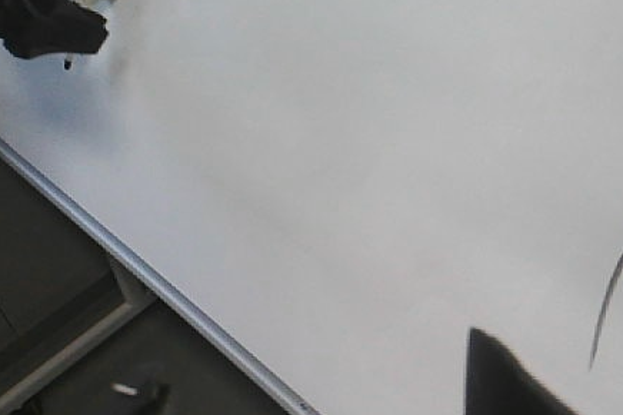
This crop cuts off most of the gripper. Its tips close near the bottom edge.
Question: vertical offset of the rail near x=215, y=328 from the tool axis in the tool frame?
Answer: Down by 20.5 cm

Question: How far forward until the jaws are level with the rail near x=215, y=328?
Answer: 39.1 cm

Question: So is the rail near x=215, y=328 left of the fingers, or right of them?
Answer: Left

